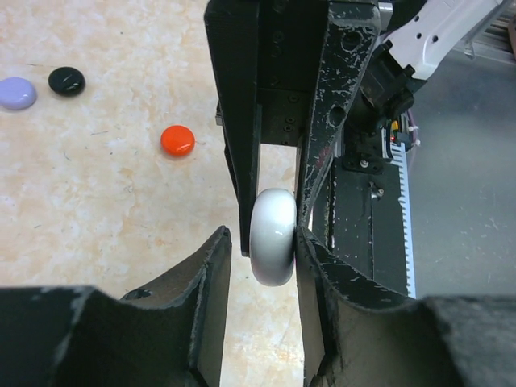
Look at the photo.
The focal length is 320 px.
What is the fingertip distance to the case at (273, 238)? around 0.5 centimetres
